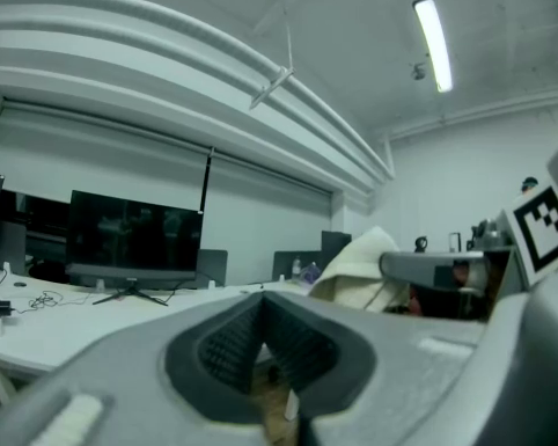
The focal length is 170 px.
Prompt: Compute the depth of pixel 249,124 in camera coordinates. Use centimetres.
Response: It's 108.1 cm away.

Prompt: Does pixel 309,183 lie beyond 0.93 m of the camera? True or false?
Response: True.

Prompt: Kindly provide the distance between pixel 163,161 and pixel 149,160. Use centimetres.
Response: Looks like 8.7 cm.

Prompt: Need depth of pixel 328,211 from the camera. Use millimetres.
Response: Its depth is about 2064 mm.

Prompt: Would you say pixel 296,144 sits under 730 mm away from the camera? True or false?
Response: False.

